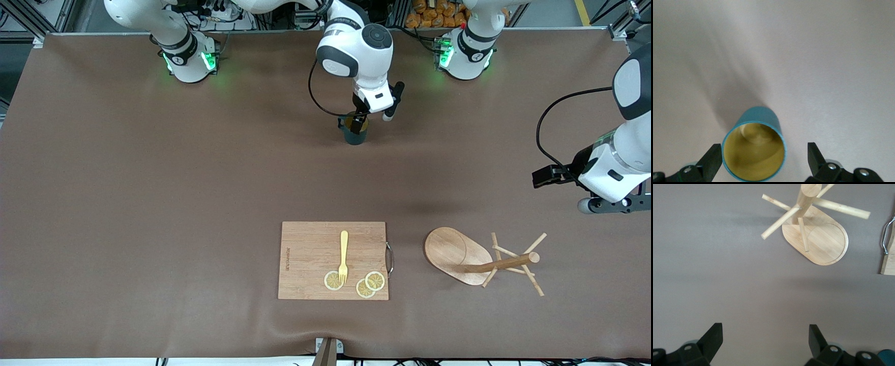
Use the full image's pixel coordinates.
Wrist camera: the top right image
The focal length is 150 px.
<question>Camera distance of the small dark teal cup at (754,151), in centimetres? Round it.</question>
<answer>25 cm</answer>
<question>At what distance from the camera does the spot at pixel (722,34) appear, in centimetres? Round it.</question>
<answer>26 cm</answer>
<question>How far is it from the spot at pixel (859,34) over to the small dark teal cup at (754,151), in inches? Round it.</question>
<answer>11 in</answer>
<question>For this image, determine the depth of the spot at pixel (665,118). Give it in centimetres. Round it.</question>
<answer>27 cm</answer>
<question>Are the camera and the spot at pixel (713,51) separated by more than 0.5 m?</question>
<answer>no</answer>
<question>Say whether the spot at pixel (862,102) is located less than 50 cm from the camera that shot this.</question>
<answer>yes</answer>
